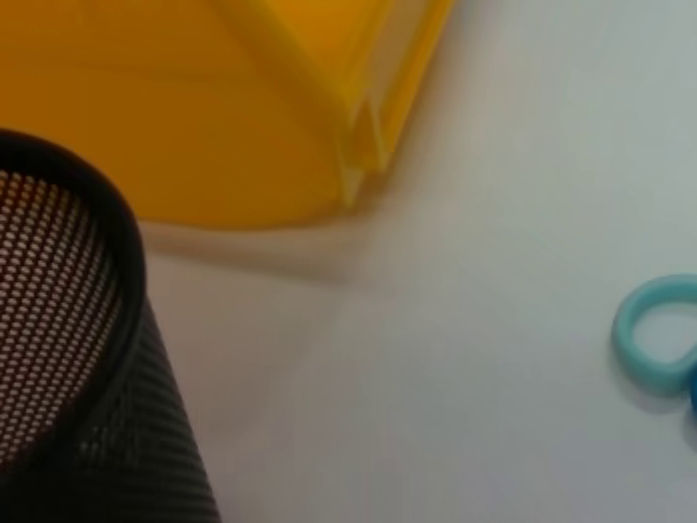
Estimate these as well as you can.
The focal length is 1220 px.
Seen from the camera, pixel (x=95, y=521) lies at a depth of 18.0 cm.
Seen from the camera, pixel (x=257, y=263) lies at a depth of 32.2 cm.
Seen from the camera, pixel (x=459, y=175) lies at a depth of 33.6 cm.
